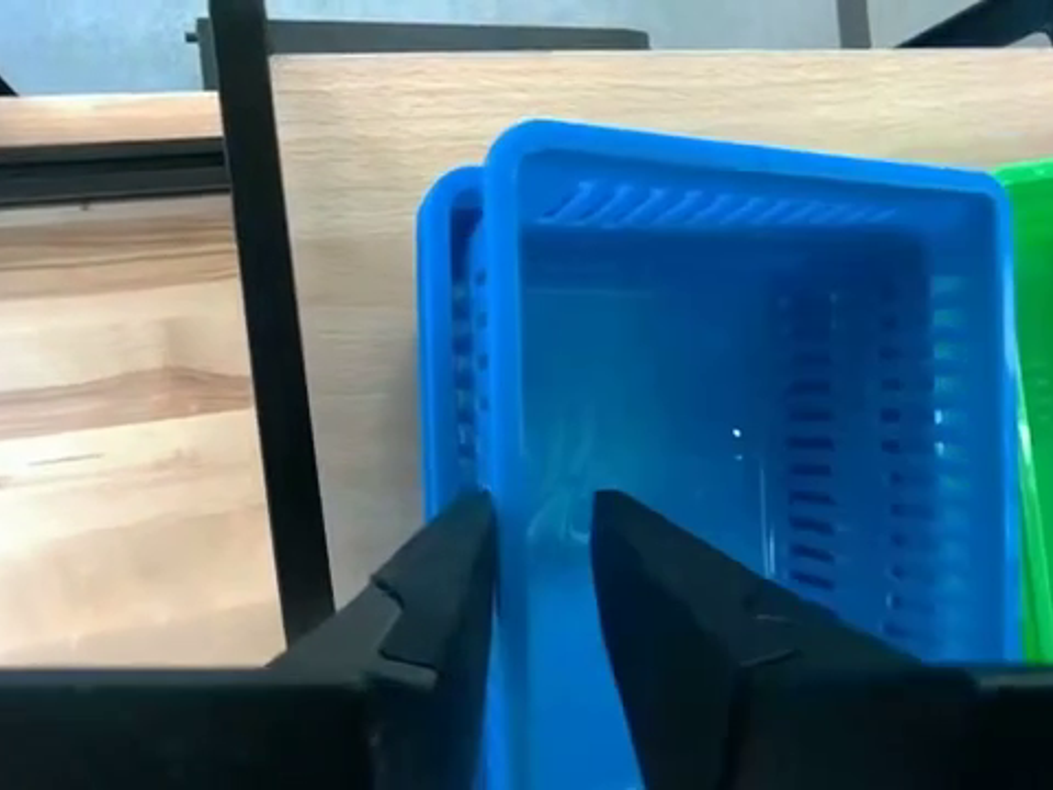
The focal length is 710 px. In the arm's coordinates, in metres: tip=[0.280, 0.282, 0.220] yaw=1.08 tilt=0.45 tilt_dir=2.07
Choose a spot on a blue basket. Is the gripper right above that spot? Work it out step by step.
Blue basket: pixel (718, 308)
Spot straight below the gripper: (386, 454)
Gap right in the picture: about 0.067 m
Gap up in the picture: about 0.045 m
Picture right, in the arm's axes = (cos(yaw), sin(yaw)) = (cos(1.08), sin(1.08)) = (0.471, 0.882)
Picture up, in the arm's axes = (-sin(yaw), cos(yaw)) = (-0.882, 0.471)
Move = gap right * picture right + gap up * picture up = 0.067 * (0.471, 0.882) + 0.045 * (-0.882, 0.471) = (-0.008, 0.080) m
Target = tip + move = (0.280, 0.282) + (-0.008, 0.080) = (0.272, 0.362) m
Distance to move = sqrt((-0.008)^2 + 0.080^2) = 0.080 m
Lined up (within 0.02 m)? 0.080 >= 0.02, so no
